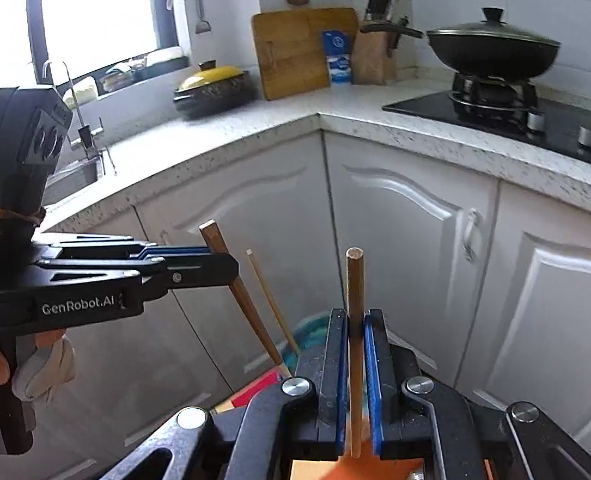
How much farther away does point 445,319 sit than point 115,240, in centimeters? Leave out the unit. -> 52
Can you tell if point 540,56 is more than 30 centimetres away from the camera? -> yes
In this picture, how far from the camera is point 493,431, in centimeters? Leave out the unit. -> 6
Compute the depth of point 105,8 in camera coordinates. Report lengths in centimeters. Leave out the unit. -> 84
